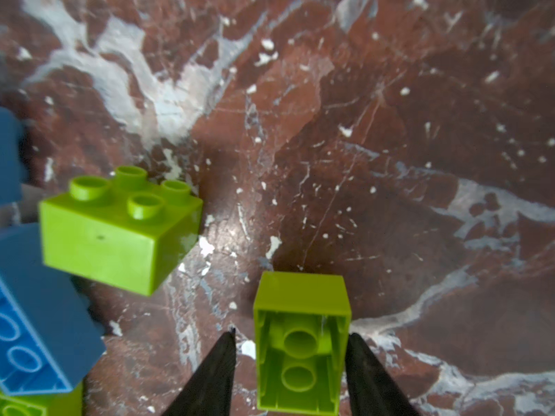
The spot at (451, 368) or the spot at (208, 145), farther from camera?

The spot at (451, 368).

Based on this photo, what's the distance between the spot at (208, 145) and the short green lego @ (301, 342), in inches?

3.0 inches.

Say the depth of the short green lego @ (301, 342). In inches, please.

3.4 inches.

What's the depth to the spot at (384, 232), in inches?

3.5 inches.

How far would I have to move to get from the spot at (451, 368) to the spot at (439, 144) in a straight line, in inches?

3.9 inches.

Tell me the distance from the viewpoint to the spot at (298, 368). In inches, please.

3.6 inches.

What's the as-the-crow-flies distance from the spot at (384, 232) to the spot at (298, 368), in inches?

2.4 inches.

